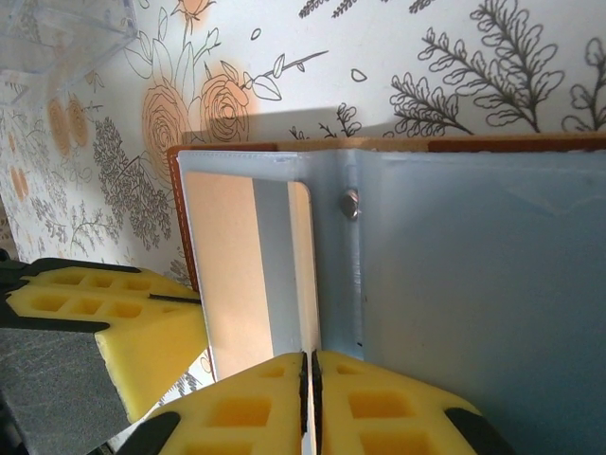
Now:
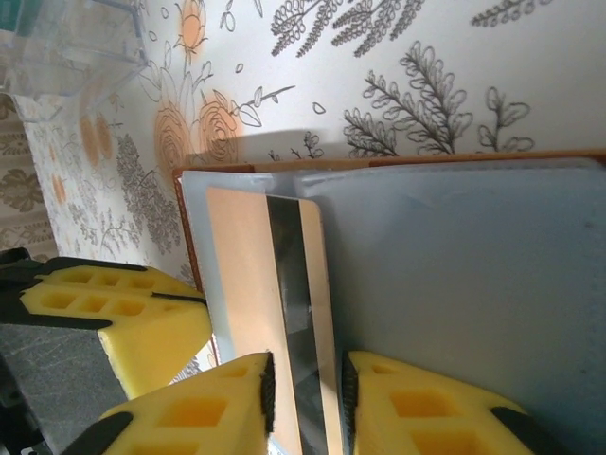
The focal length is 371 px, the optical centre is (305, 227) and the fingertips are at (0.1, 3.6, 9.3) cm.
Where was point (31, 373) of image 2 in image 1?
[19, 381]
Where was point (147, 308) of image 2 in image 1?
[144, 310]
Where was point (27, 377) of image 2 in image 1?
[14, 386]
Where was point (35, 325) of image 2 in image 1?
[25, 329]
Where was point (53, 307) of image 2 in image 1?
[43, 310]
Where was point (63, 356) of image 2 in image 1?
[56, 362]
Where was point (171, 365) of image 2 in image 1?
[170, 370]
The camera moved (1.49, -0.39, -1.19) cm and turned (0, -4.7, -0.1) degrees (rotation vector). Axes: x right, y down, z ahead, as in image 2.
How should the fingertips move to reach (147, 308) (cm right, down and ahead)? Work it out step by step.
Match in image 1: (144, 310)
Lens distortion: small
With the camera's turn undone = (144, 310) rotated by (0, 4.7, 0.1) degrees = (179, 307)
Shift in x = 179 - 147 = 32 px
Pixels from centre = 179 - 305 = -126 px
Depth = (focal length * move right - pixels from centre * move ahead) / shift = (371 * 1.49 - (-126) * (-1.19)) / 32 = (552.79 - 149.94) / 32 = 402.85 / 32 = 12.6 cm
Right of the camera = (x - centre x) * depth / focal length = (147 - 305) * 12.6 / 371 = -5.4 cm
Down from the camera = (y - centre y) * depth / focal length = (308 - 227) * 12.6 / 371 = 2.8 cm
From the fingertips = (right, down, depth) - fingertips = (-5.4, 2.8, 12.6) - (0.1, 3.6, 9.3) = (-5.5, -0.8, 3.3) cm
Would closing now pinch that exact spot? no
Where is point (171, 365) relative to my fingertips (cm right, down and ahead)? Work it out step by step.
Match in image 1: (170, 370)
Lens distortion: small
With the camera's turn undone = (170, 370) rotated by (0, 4.7, 0.1) degrees = (203, 366)
Shift in x = 203 - 171 = 32 px
Pixels from centre = 203 - 305 = -102 px
Depth = (focal length * move right - pixels from centre * move ahead) / shift = (371 * 1.49 - (-102) * (-1.19)) / 32 = (552.79 - 121.38) / 32 = 431.41 / 32 = 13.5 cm
Right of the camera = (x - centre x) * depth / focal length = (171 - 305) * 13.5 / 371 = -4.9 cm
Down from the camera = (y - centre y) * depth / focal length = (365 - 227) * 13.5 / 371 = 5.0 cm
From the fingertips = (right, down, depth) - fingertips = (-4.9, 5.0, 13.5) - (0.1, 3.6, 9.3) = (-5.0, 1.4, 4.2) cm
Would closing now pinch that exact spot? no
